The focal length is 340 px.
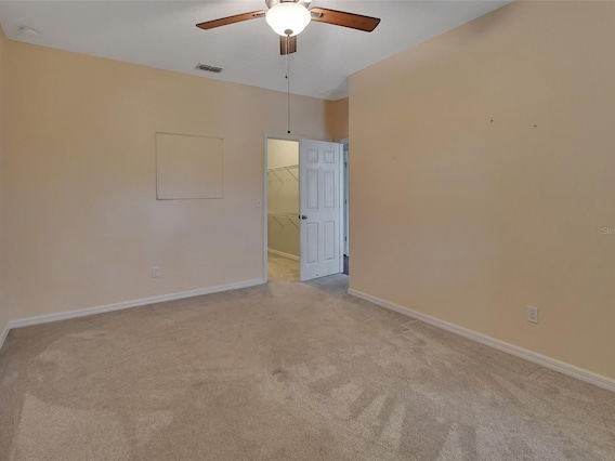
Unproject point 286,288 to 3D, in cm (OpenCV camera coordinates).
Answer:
(-28, 76, 446)

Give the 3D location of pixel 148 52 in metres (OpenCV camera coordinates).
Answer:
(-1.56, -1.75, 3.28)

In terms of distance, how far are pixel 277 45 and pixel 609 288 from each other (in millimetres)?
3197

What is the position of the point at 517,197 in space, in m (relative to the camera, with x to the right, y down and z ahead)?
(1.57, -0.25, 2.61)

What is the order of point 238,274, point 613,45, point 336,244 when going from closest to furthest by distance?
point 613,45, point 238,274, point 336,244

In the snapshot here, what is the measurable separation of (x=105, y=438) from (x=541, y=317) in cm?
284

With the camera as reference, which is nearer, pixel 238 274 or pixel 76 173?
pixel 76 173

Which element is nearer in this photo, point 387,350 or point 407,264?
point 387,350

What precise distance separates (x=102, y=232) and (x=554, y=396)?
3995 mm

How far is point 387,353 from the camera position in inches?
104

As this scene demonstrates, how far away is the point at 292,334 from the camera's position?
9.74ft

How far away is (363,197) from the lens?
3980 millimetres

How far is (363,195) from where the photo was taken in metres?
3.98

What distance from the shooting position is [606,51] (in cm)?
215

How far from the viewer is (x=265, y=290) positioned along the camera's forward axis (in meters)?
4.34

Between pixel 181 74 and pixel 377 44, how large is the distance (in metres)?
2.19

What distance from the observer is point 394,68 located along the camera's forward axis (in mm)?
3517

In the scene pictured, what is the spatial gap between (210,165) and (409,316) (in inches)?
112

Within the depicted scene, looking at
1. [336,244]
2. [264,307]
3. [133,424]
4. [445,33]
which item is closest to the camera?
[133,424]

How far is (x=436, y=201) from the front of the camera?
3.20 meters

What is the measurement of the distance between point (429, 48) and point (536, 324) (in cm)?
251

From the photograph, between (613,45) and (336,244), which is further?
(336,244)

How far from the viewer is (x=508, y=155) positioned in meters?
2.65
